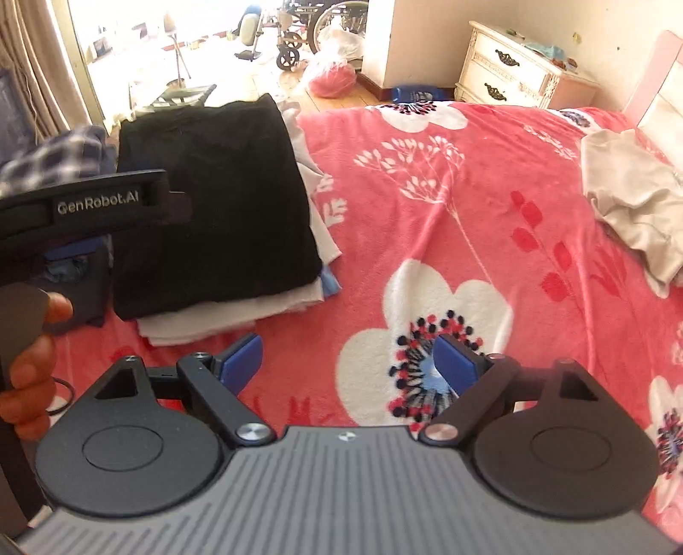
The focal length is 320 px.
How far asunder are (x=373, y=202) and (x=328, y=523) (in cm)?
40.3

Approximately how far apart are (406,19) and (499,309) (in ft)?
4.819

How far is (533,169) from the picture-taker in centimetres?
50.7

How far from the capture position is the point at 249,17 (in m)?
1.455

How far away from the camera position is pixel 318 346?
1.011 feet

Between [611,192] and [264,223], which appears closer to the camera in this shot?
[264,223]

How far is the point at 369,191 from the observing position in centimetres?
42.6

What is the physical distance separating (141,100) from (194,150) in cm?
206.8

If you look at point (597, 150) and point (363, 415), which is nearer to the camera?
point (363, 415)

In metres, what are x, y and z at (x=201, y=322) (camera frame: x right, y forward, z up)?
(-0.143, 0.286, -0.051)

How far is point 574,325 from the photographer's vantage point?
336mm

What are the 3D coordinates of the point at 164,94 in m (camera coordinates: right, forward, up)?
(-0.740, 0.989, 0.709)

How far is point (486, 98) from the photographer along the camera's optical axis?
1.253m

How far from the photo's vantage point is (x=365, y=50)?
1.435 meters

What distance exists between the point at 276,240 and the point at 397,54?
1.467 m

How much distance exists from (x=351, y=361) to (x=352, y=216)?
0.609ft

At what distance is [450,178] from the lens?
457mm

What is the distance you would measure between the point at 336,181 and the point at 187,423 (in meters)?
0.408

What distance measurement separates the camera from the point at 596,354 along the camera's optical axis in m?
0.310

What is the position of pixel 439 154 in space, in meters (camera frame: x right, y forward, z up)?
(0.153, 0.490, 0.191)

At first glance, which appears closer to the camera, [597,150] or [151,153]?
[151,153]

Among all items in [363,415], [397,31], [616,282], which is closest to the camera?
[363,415]

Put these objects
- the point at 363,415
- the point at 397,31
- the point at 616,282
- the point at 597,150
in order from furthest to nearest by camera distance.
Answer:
the point at 397,31
the point at 597,150
the point at 616,282
the point at 363,415
